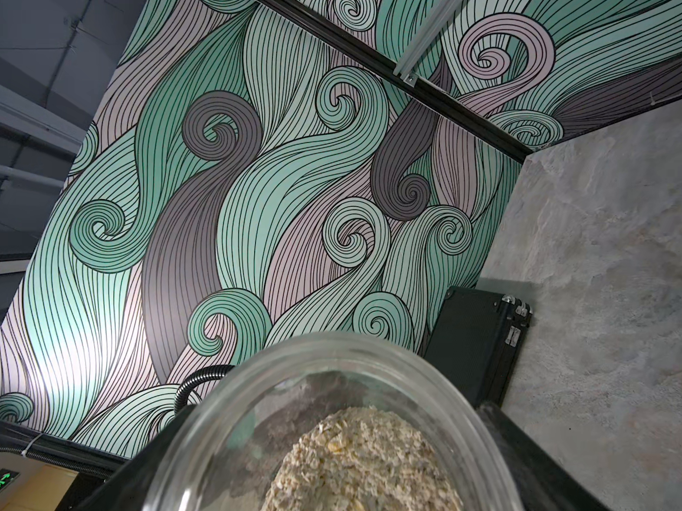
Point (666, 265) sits 397 mm from the camera.
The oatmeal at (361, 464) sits 72 mm from the camera.
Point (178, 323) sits 661 mm from the camera.
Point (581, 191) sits 563 mm from the camera.
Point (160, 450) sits 68 mm from the camera.
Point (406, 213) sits 750 mm from the camera.
